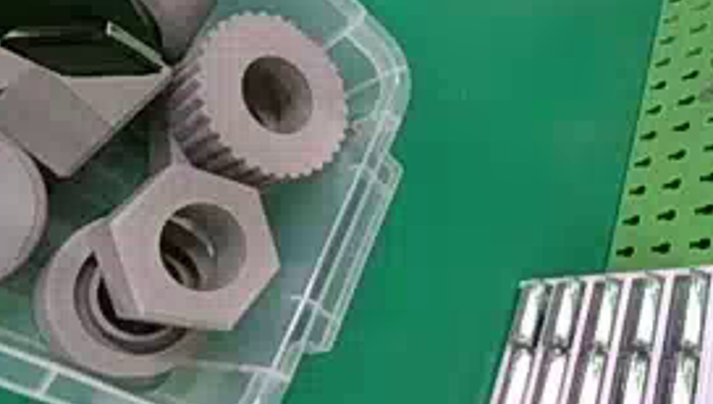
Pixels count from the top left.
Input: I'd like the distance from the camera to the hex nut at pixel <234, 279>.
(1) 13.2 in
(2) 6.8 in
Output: (1) 13.2 in
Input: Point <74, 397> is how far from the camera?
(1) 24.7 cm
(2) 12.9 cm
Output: (1) 24.7 cm
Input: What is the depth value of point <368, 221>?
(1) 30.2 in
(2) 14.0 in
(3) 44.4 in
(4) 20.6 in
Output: (2) 14.0 in
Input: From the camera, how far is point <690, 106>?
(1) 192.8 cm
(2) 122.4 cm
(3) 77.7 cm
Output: (3) 77.7 cm
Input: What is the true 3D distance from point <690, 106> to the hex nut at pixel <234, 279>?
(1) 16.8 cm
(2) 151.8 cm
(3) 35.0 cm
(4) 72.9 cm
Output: (4) 72.9 cm
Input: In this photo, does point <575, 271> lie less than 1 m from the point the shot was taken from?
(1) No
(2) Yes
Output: (2) Yes
